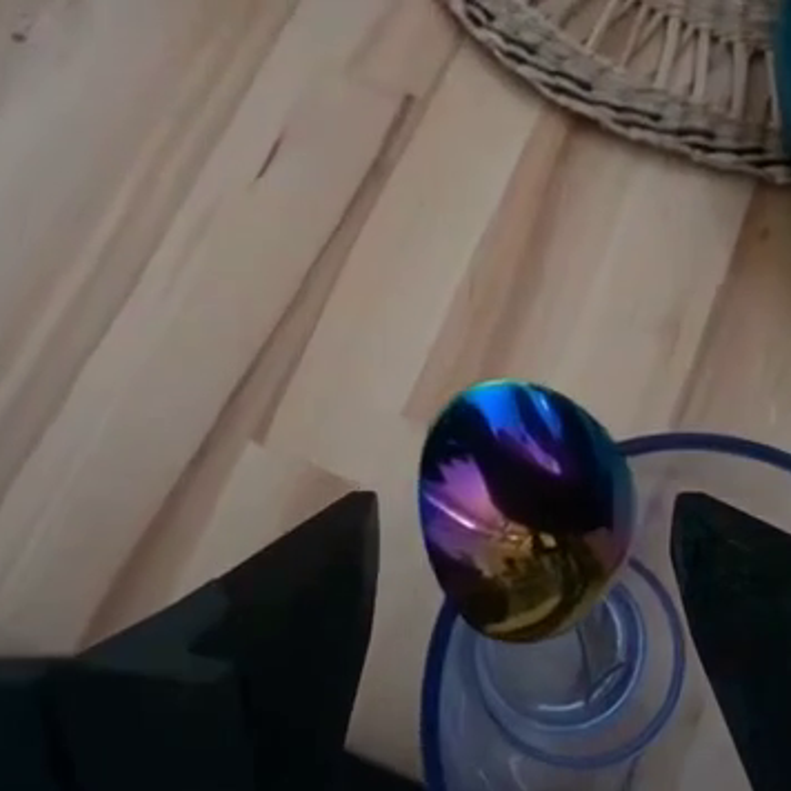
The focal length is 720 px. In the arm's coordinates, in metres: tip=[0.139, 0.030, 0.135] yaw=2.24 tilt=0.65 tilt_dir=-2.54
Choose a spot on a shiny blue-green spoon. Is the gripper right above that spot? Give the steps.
Shiny blue-green spoon: pixel (523, 507)
Where the gripper would land: (538, 532)
Offset right in the image: about -0.003 m
Offset up in the image: about 0.003 m
Image right, in the arm's axes = (cos(yaw), sin(yaw)) = (cos(2.24), sin(2.24)) = (-0.620, 0.784)
Image up, in the arm's axes = (-sin(yaw), cos(yaw)) = (-0.784, -0.620)
Move = offset right * image right + offset up * image up = -0.003 * (-0.620, 0.784) + 0.003 * (-0.784, -0.620) = (0.000, -0.004) m
Goal = tip + move = (0.139, 0.030) + (0.000, -0.004) = (0.139, 0.026) m
Length of the move = sqrt(0.000^2 + (-0.004)^2) = 0.004 m
Lined up (within 0.02 m)? 0.004 < 0.02, so yes
